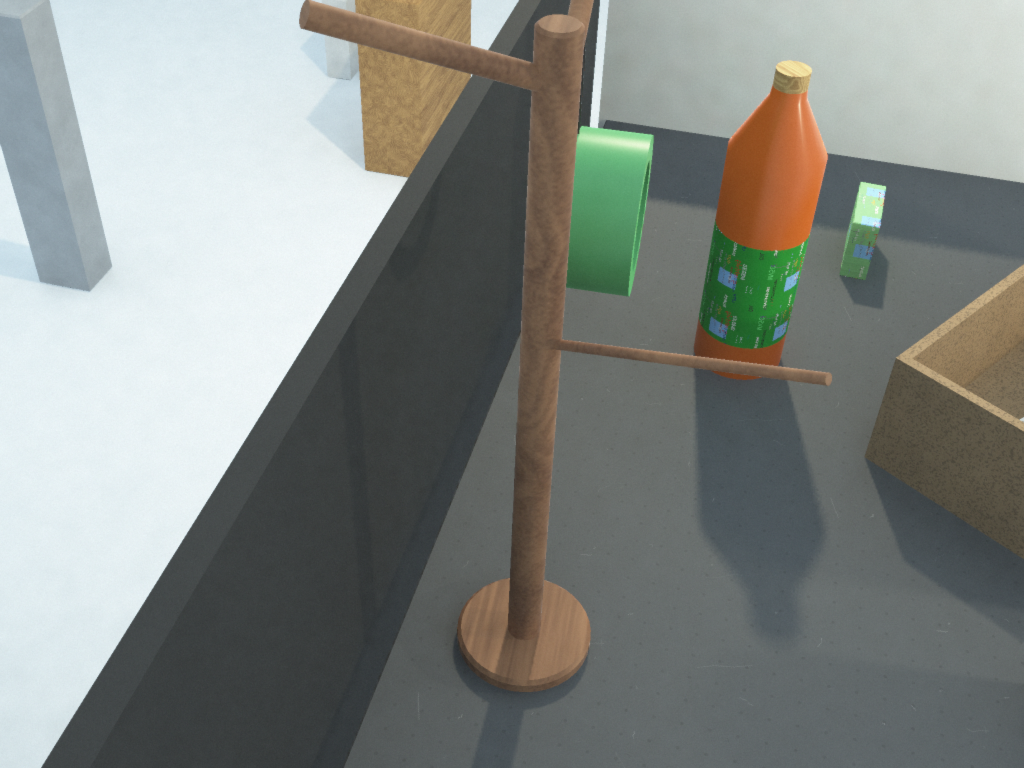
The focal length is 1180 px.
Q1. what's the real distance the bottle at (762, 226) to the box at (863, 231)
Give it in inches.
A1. 10.4 inches or so.

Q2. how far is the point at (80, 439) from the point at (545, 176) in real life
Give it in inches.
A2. Close to 77.4 inches.

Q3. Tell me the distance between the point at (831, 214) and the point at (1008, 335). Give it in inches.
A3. Roughly 11.6 inches in a straight line.

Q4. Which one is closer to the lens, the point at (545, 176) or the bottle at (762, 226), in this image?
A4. The point at (545, 176) is in front.

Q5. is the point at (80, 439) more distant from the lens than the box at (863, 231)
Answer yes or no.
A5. yes

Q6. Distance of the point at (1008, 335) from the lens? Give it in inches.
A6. That's 46.4 inches.

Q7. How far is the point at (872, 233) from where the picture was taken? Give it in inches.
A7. Estimated at 49.8 inches.

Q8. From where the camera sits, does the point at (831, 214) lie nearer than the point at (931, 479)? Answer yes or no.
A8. no

